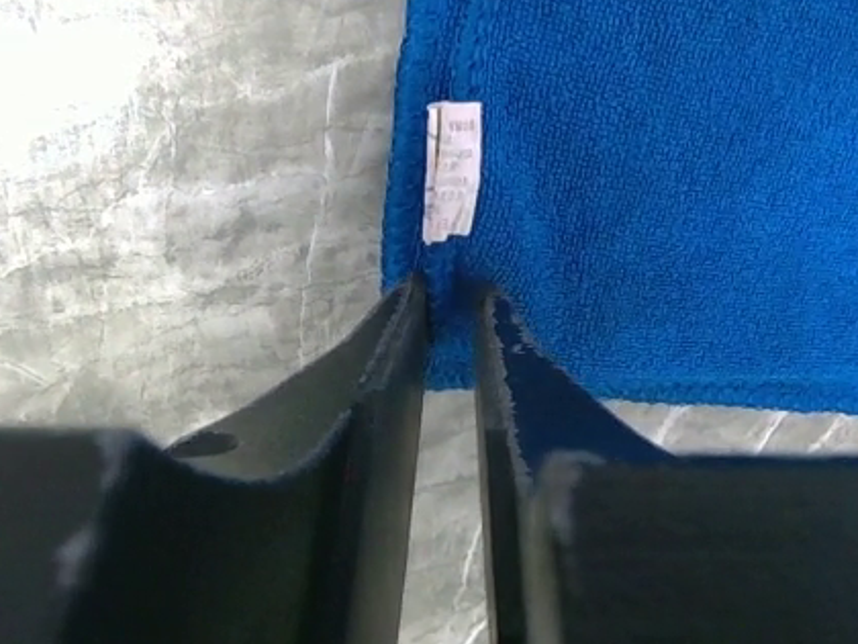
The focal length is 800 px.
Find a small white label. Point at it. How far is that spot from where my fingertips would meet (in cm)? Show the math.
Where the fingertips would meet: at (449, 298), depth ≈ 14.9 cm
Small white label: at (454, 172), depth ≈ 14.2 cm
Ahead = object depth - fingertip depth = 14.2 - 14.9 = -0.7 cm
Right of the fingertips ≈ 0.1 cm
Down from the fingertips ≈ -2.3 cm
Total distance = √(ahead² + right² + down²) = √((-0.7)² + 0.1² + (-2.3)²) = 2.4 cm
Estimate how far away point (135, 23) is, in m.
0.124
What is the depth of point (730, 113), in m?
0.152
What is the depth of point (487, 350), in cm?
10.8
